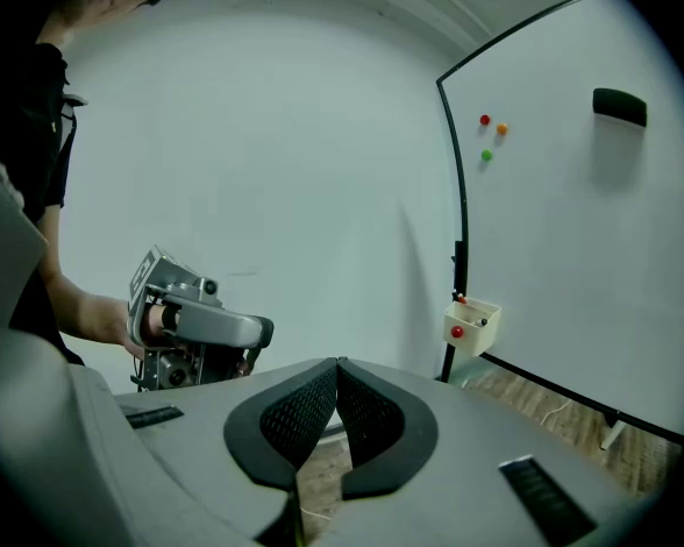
<question>I'd like the distance from the camera to the spot at (353, 162). Answer in millimetres. Number only.</question>
<answer>726</answer>
<question>Using depth, how far is the spot at (280, 282) from the spot at (333, 132) (millimetres)? Number only.</question>
<answer>714</answer>
<question>Compare the spot at (362, 180) with the spot at (269, 267): which one is closer to the camera?</question>
<answer>spot at (269, 267)</answer>
<question>Which of the spot at (280, 282) and the spot at (483, 162) is at the greater distance from the camera?</question>
<answer>spot at (280, 282)</answer>
<question>For this image, determine the depth of the spot at (291, 233). Answer in millimetres. Number only.</question>
<answer>661</answer>
<question>i need the depth for the spot at (333, 132)
Answer in millimetres. Number only.</question>
<answer>676</answer>
